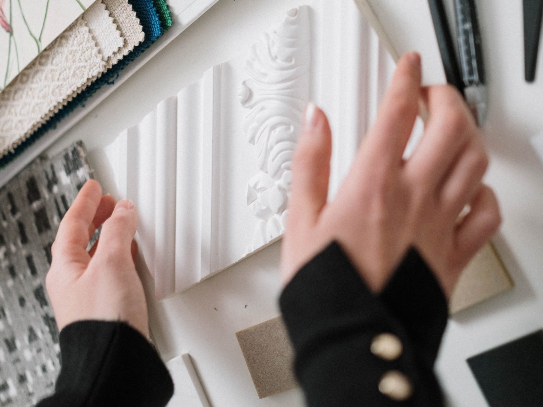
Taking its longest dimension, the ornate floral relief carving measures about 11.8 centimetres.
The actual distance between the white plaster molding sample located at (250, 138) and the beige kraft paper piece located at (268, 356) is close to 11.5 centimetres.
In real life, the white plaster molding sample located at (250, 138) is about 17.5 centimetres long.
